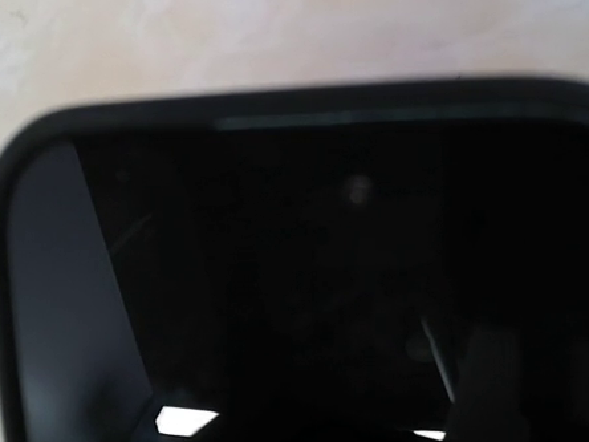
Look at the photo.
(1) Work out how far the spot at (502,171) is from the camera's viewpoint. No need to be exact.
Solution: The camera is 11 cm from the spot at (502,171).
(2) Work out how far the spot at (330,80) is from the camera's viewpoint. No need to be exact.
Solution: The camera is 13 cm from the spot at (330,80).
(3) Work out how far the spot at (154,392) is from the camera's viewpoint. No need to be exact.
Solution: The camera is 13 cm from the spot at (154,392).
(4) Work out how far the spot at (490,292) is from the camera's viewpoint. No need to be exact.
Solution: The camera is 11 cm from the spot at (490,292).
(5) Work out how far the spot at (287,169) is from the camera's viewpoint. No need to be exact.
Solution: The camera is 13 cm from the spot at (287,169).
